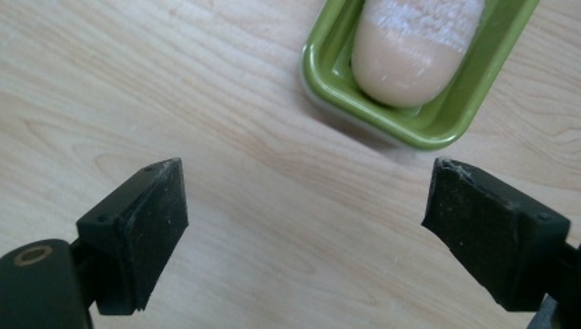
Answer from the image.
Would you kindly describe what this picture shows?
A pale, rounded bar that looks like soap sits in a green dish on a light wood-grain surface, with two black gripper jaws in the foreground.
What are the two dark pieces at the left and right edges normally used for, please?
Gripping and holding objects.
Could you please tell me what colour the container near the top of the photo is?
The container is green.
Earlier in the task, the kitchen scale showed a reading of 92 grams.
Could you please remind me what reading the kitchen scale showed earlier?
The kitchen scale showed 92 grams.
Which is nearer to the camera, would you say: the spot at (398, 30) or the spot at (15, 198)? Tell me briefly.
The spot at (398, 30).
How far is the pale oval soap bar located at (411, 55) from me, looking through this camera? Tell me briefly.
It's roughly 14.2 cm from the lens.
